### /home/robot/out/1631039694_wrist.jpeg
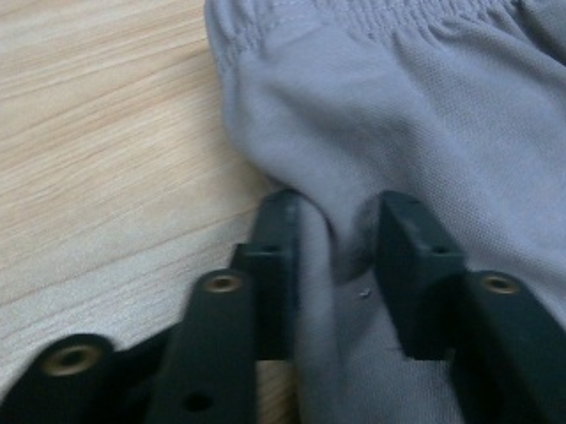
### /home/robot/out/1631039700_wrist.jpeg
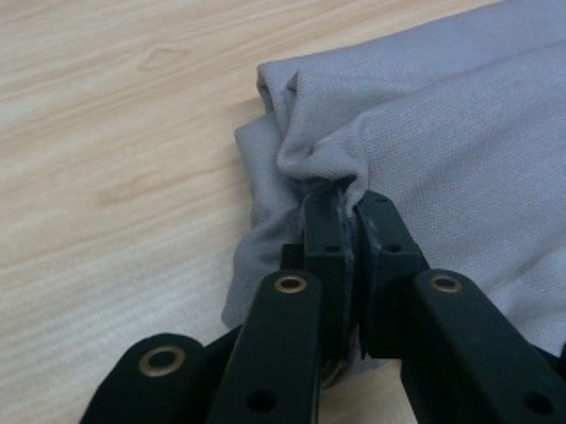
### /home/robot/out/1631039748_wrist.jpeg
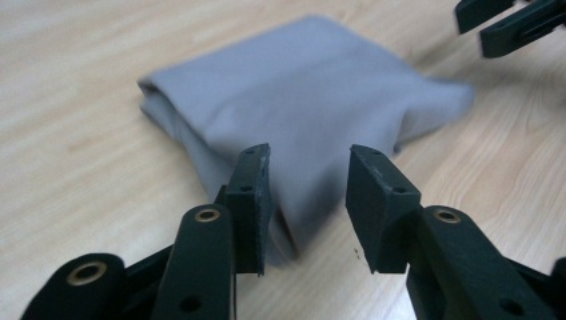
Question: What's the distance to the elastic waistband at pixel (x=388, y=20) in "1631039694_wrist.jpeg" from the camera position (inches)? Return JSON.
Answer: {"estimate_in": 5.9}

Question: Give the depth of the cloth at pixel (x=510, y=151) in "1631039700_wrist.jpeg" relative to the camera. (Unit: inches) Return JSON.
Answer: {"estimate_in": 4.1}

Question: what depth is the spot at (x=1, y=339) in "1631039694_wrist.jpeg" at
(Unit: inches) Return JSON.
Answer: {"estimate_in": 4.0}

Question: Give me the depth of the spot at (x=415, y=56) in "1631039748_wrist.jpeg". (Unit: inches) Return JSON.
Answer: {"estimate_in": 11.7}

